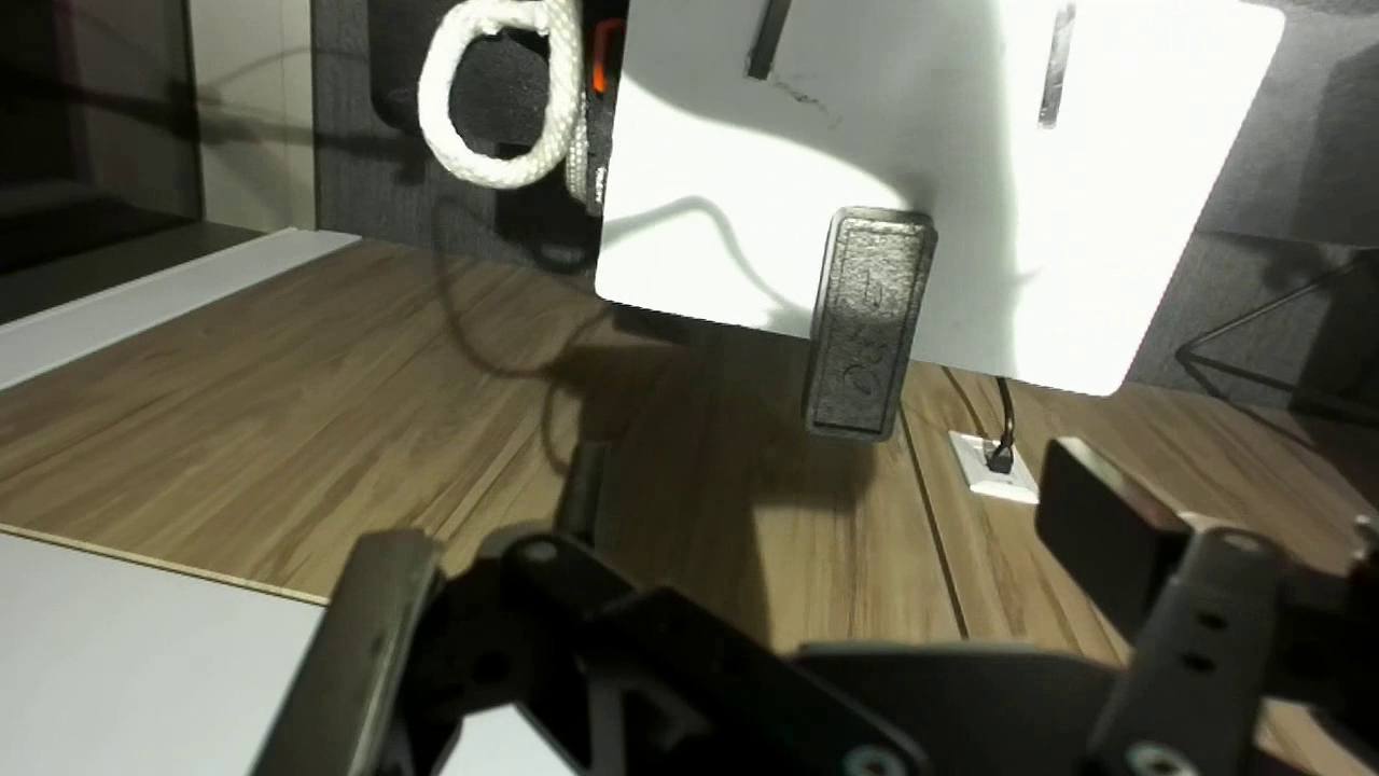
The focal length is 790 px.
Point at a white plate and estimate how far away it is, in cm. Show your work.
Pixel: (712, 248)
Edges: (614, 129), (1205, 202)
Size in the image = sqrt((1205 - 614)^2 + (202 - 129)^2) = 595 px
True size: about 30.1 cm
Distance = focal length * true size / size in the image = 790 * 30.1 / 595 = 40.0 cm
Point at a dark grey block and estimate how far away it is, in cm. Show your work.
Pixel: (871, 322)
Edges: (845, 438), (887, 210)
Size in the image = sqrt((887 - 845)^2 + (438 - 210)^2) = 232 px
True size: about 12.6 cm
Distance = focal length * true size / size in the image = 790 * 12.6 / 232 = 42.9 cm
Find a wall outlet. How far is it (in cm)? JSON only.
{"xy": [997, 470], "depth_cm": 93.3}
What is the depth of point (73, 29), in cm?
131.0
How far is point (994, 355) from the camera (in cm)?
43.5
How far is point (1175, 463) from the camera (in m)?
1.049
